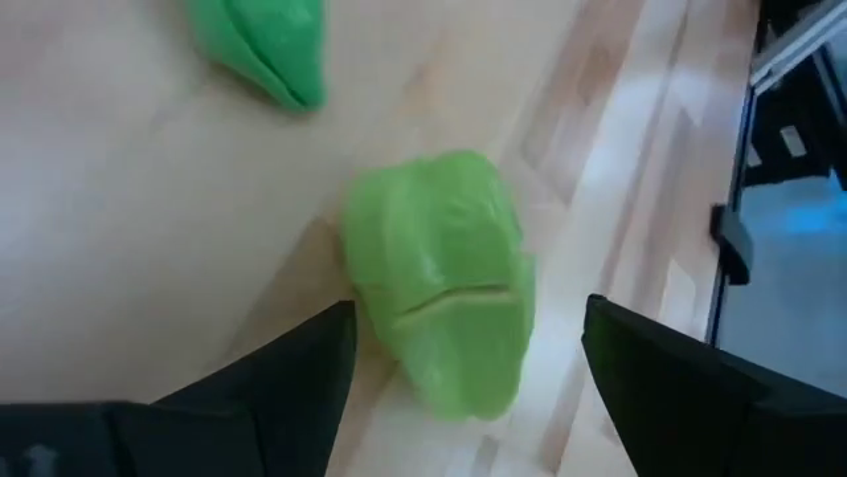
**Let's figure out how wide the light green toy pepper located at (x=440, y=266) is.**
Around 45 millimetres

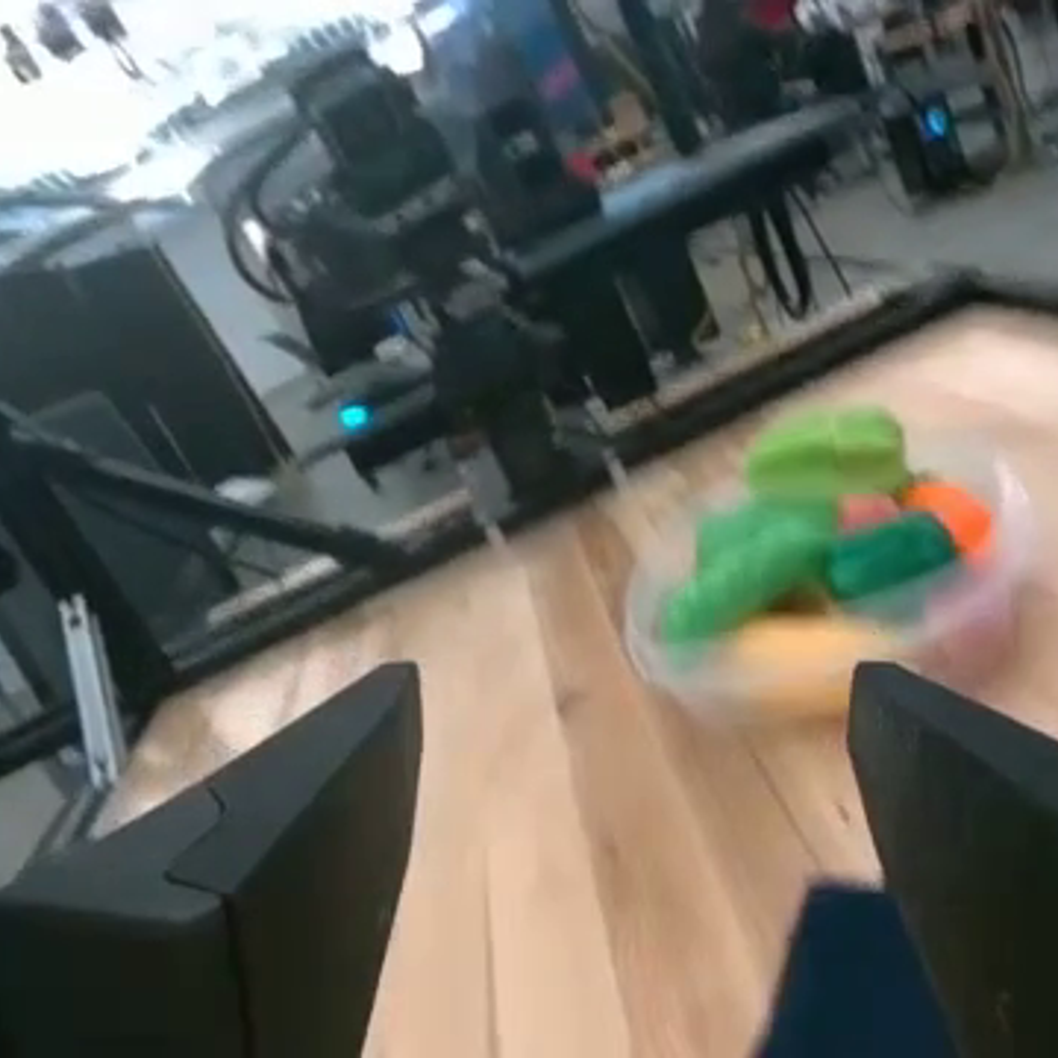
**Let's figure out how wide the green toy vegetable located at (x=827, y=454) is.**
Around 40 millimetres

